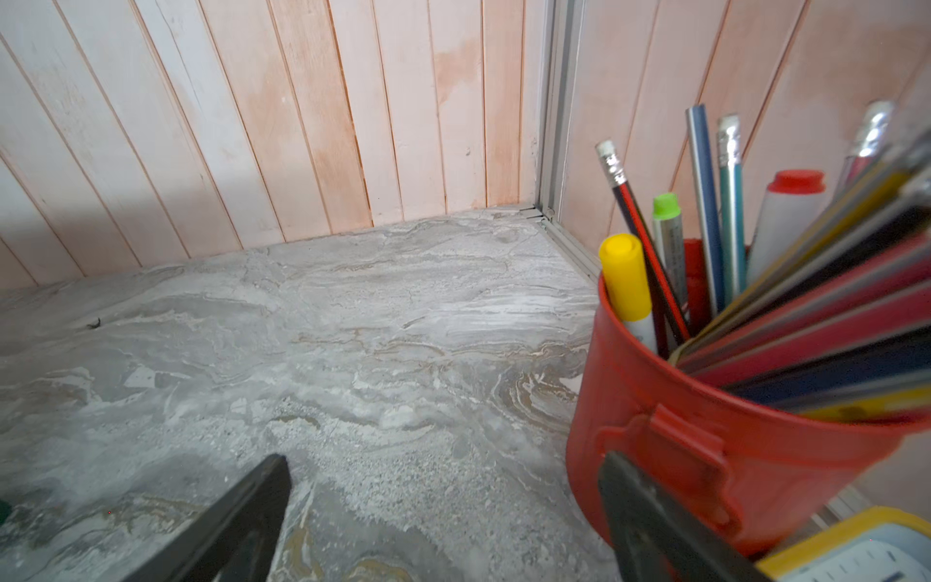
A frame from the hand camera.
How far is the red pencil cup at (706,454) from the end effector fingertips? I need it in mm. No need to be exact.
approx. 78 mm
